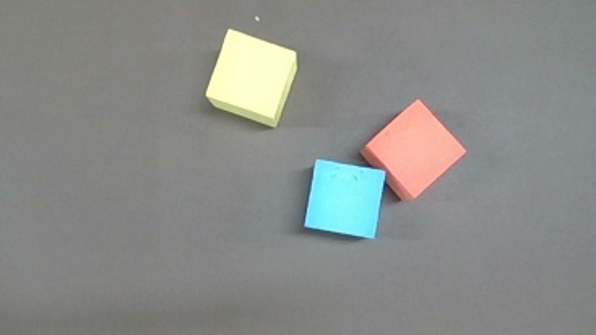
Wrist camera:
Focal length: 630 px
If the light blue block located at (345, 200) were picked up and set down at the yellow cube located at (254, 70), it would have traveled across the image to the left.
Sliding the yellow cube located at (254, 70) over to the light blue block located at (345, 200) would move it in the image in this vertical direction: down.
